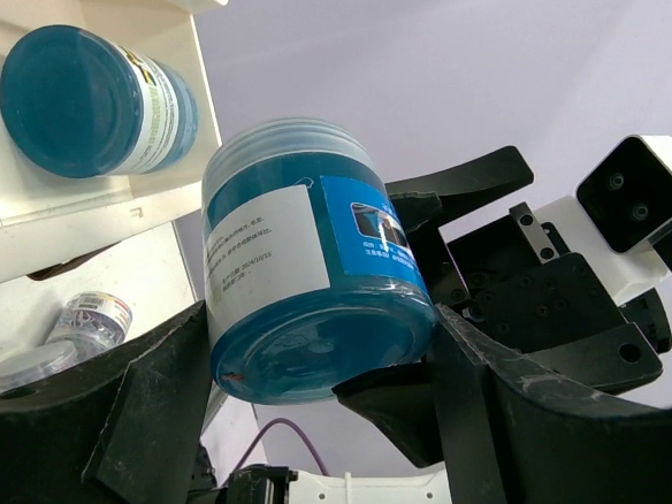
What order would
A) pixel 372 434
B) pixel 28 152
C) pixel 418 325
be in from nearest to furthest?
1. pixel 418 325
2. pixel 28 152
3. pixel 372 434

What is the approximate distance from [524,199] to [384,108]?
0.248 metres

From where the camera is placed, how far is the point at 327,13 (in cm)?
65.4

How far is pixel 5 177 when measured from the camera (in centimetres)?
20.0

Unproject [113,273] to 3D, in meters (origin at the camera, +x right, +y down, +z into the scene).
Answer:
(-0.254, 0.024, 0.514)

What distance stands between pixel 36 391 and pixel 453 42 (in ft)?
2.263

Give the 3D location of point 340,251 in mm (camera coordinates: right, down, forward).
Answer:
(1, 0, 115)

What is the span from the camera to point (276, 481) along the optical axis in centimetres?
49.2

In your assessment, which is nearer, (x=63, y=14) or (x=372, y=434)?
(x=63, y=14)

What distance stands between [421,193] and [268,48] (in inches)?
22.11

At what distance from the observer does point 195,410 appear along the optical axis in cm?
12.3

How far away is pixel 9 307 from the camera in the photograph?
37.1 cm

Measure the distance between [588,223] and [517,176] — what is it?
44mm

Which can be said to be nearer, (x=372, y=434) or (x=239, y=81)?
(x=239, y=81)

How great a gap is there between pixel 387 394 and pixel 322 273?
0.049 metres

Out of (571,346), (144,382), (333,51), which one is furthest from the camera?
(333,51)

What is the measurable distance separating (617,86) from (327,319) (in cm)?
68.3

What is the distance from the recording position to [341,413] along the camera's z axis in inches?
31.60

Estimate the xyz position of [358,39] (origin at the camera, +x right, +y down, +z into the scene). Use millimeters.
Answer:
(33, -308, 659)

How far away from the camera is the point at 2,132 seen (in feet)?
0.663

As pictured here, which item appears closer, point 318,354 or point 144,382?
point 144,382

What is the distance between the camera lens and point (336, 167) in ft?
0.441

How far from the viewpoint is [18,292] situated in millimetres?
383
